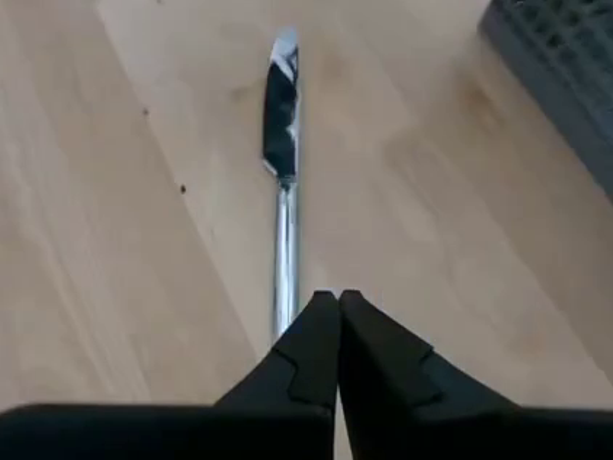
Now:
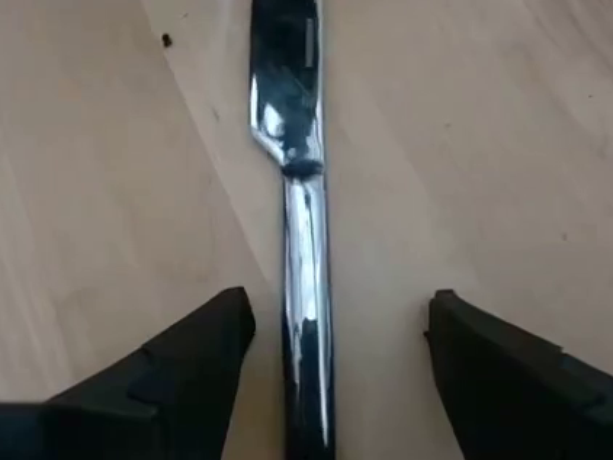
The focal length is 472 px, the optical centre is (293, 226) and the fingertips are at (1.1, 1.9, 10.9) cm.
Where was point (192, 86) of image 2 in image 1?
[198, 214]
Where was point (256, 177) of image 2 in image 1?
[242, 270]
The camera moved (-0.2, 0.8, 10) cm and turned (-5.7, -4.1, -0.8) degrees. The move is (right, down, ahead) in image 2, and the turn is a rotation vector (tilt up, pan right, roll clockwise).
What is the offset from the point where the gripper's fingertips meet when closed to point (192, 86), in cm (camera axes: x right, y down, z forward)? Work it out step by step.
Match in image 1: (198, 214)
Lens distortion: small
Without the rotation = (198, 214) rotated by (5.7, 4.1, 0.8) degrees = (233, 166)
Parallax in y = 166 - 86 = 80 px
Pixels from centre = 166 - 226 = -60 px
Depth = (focal length * move down - pixels from centre * move ahead) / parallax = (472 * 0.8 - (-60) * 10) / 80 = (377.6 - (-600)) / 80 = 977.6 / 80 = 12.2 cm
Right of the camera = (x - centre x) * depth / focal length = (192 - 293) * 12.2 / 472 = -2.6 cm
Down from the camera = (y - centre y) * depth / focal length = (86 - 226) * 12.2 / 472 = -3.6 cm
Offset = (right, down, depth) - fingertips = (-2.6, -3.6, 12.2) - (1.1, 1.9, 10.9) = (-3.7, -5.5, 1.3) cm
Would closing now pinch that exact spot? no
